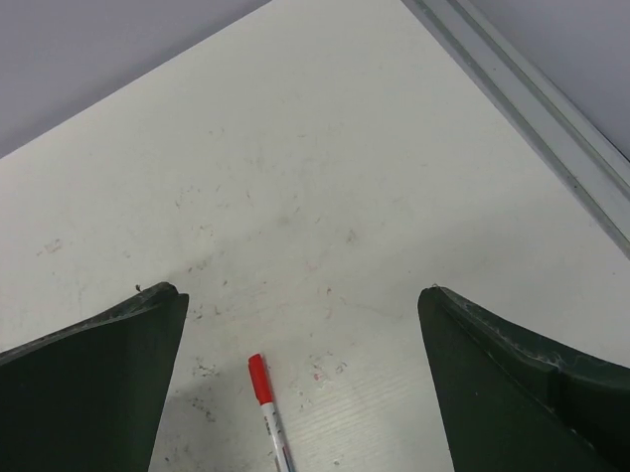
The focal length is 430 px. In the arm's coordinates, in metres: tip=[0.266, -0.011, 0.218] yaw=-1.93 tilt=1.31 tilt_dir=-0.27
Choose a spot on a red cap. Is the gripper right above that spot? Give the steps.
Red cap: at (254, 362)
Going straight down, the gripper lands at: (392, 370)
Gap right in the image ≈ -0.118 m
Gap up in the image ≈ 0.011 m
Image right, in the arm's axes = (cos(yaw), sin(yaw)) = (cos(-1.93), sin(-1.93)) = (-0.352, -0.936)
Image up, in the arm's axes = (-sin(yaw), cos(yaw)) = (0.936, -0.352)
Move = gap right × image right + gap up × image up = -0.118 × (-0.352, -0.936) + 0.011 × (0.936, -0.352) = (0.052, 0.107) m
New position = tip + move = (0.266, -0.011) + (0.052, 0.107) = (0.318, 0.096) m
Distance to move = √(0.052² + 0.107²) = 0.119 m
Lined up (within 0.02 m)? 0.119 ≥ 0.02, so no
